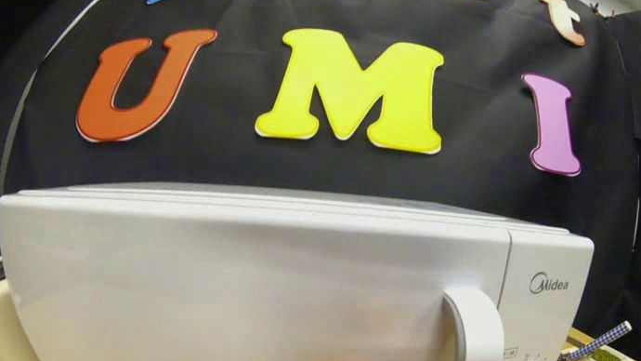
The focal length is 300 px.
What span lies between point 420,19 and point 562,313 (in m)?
0.65

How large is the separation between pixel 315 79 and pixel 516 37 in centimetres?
50.4

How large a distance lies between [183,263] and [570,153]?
2.403ft

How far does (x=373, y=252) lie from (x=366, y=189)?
377mm

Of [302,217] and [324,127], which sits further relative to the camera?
[324,127]

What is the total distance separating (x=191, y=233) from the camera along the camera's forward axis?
10.7cm

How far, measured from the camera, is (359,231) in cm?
11.0

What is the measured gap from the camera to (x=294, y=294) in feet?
0.35

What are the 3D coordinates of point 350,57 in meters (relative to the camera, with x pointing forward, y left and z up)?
(0.515, -0.040, 0.264)

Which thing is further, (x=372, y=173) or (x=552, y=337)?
(x=372, y=173)

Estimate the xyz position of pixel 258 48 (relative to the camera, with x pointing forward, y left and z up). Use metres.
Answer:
(0.515, 0.132, 0.289)

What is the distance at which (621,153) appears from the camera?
498 mm

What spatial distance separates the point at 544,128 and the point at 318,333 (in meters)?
0.65

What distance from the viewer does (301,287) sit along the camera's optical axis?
10.8 centimetres

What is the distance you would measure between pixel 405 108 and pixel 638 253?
0.78 meters

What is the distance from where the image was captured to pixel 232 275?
0.351 feet

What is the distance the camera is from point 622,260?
459 millimetres

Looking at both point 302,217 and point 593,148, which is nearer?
point 302,217

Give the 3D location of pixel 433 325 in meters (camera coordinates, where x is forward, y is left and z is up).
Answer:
(0.109, -0.048, -0.072)

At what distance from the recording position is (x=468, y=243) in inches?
4.38

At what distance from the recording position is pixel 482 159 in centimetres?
49.3
